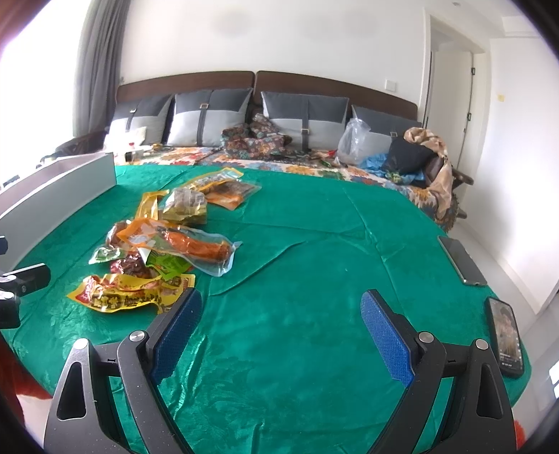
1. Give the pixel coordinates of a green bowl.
I'd need a view that shows the green bowl, and this one doesn't.
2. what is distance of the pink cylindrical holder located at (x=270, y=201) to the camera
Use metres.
There isn't a pink cylindrical holder in this view.
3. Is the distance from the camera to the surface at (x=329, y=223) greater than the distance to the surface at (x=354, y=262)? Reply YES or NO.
YES
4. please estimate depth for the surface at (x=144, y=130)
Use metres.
1.217 metres
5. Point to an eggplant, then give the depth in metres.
I don't see the eggplant anywhere in the frame.
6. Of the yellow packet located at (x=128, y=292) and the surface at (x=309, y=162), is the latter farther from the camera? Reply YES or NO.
YES
